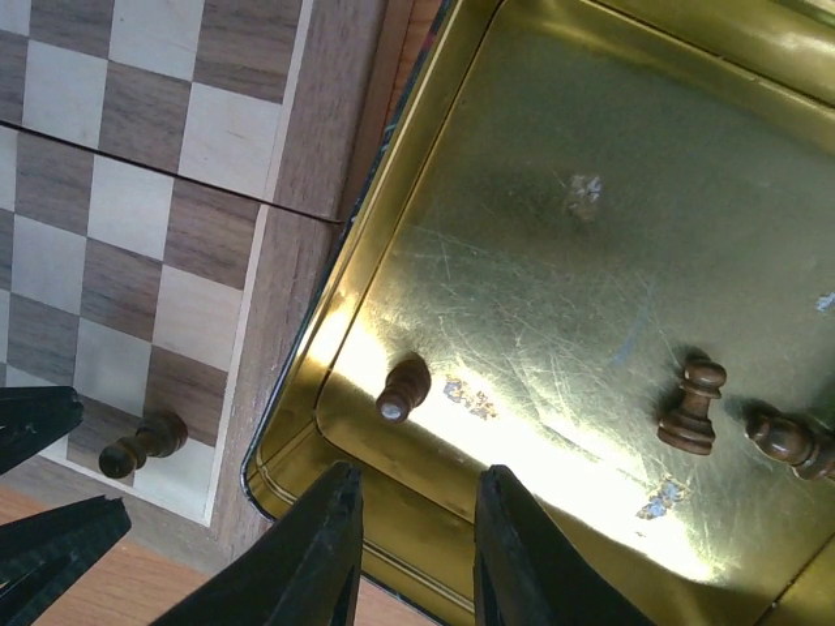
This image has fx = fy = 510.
Please find the distance between the dark brown pawn at (685, 427) and the gripper's fingertips.
A. 9.6 cm
B. 1.4 cm
C. 5.0 cm
D. 2.6 cm
Answer: A
